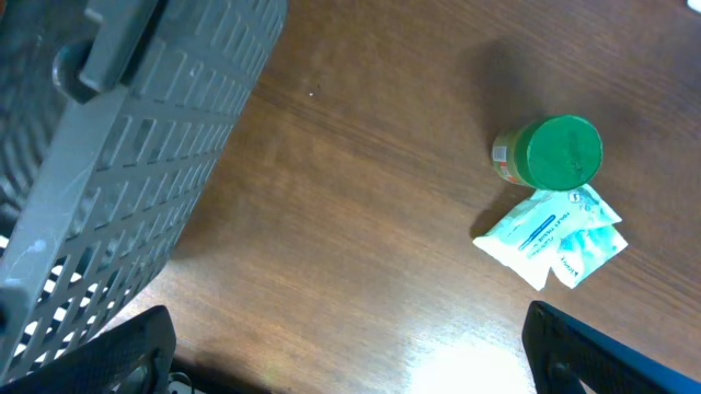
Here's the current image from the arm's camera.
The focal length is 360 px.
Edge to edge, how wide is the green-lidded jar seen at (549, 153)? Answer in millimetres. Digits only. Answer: 61
